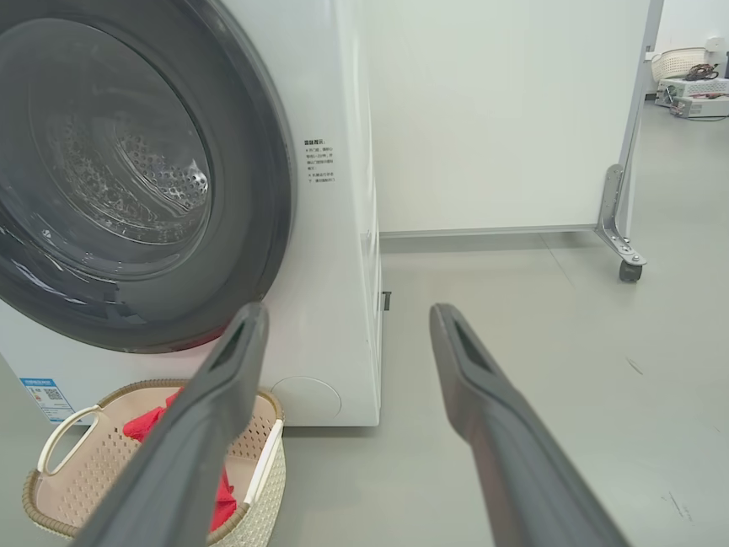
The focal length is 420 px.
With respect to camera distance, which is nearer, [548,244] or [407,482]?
[407,482]

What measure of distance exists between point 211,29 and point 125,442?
0.53 meters

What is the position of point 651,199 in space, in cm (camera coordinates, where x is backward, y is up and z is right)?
(-142.8, 24.1, 93.5)

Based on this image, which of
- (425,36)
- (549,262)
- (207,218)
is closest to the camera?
(207,218)

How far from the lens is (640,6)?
886mm

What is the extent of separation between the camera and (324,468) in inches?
23.07

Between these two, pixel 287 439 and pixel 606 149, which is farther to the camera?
pixel 606 149

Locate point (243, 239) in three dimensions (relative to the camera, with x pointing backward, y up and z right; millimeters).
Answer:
(-436, 36, -129)

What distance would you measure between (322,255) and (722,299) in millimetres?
905

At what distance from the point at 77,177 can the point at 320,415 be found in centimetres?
45.5

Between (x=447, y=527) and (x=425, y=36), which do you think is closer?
(x=447, y=527)

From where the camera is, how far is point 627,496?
526 mm

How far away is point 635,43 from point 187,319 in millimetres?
1031

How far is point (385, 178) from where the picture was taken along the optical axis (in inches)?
42.24

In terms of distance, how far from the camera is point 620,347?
2.573 feet

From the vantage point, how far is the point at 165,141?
0.45m

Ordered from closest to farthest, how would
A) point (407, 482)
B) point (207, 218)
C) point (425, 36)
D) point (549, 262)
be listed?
point (207, 218) < point (407, 482) < point (425, 36) < point (549, 262)

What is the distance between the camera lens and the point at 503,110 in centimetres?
98.6

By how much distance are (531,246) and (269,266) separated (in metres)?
0.93

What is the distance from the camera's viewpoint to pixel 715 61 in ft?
8.40

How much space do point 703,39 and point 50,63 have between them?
130.42 inches

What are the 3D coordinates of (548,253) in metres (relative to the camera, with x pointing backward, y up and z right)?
(-1.145, 0.052, 0.486)

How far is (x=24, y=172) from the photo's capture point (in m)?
0.48
